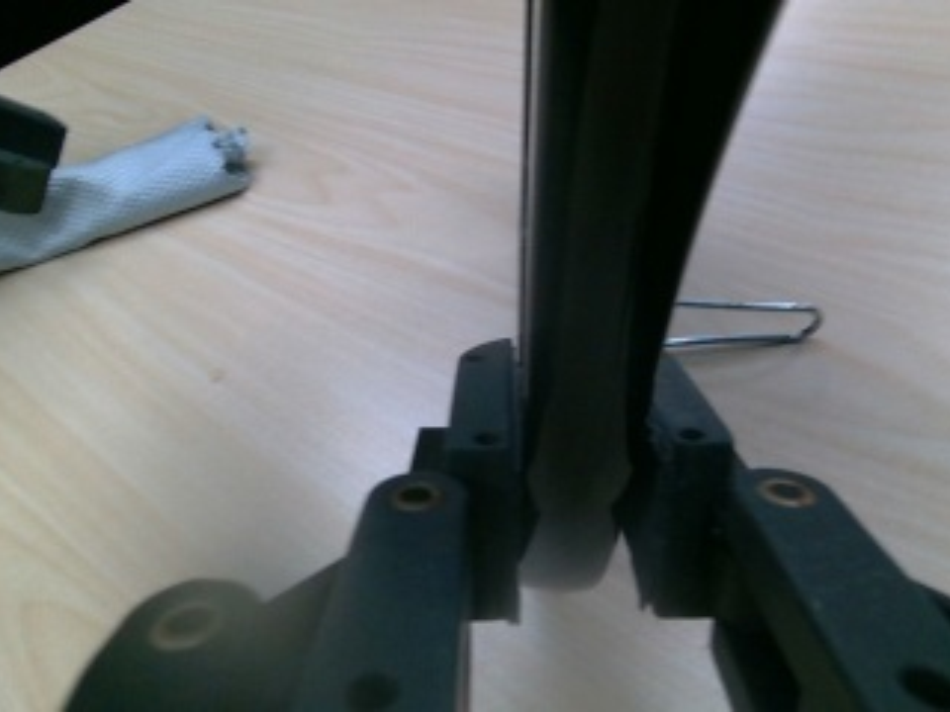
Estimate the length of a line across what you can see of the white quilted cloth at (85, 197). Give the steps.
Real size ≈ 3.2 cm
Opposite edges: (76, 168), (98, 239)
Apparent size = √((98 - 76)² + (239 - 168)²) = 74 px
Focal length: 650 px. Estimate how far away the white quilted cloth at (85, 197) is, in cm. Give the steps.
Depth = focal length · real size / apparent size = 650 · 3.2 / 74 = 28.1 cm
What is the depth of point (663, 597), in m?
0.079
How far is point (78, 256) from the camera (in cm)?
28.2
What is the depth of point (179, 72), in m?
0.395
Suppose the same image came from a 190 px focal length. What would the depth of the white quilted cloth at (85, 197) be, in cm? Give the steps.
Depth = focal length · real size / apparent size = 190 · 3.2 / 74 = 8.2 cm
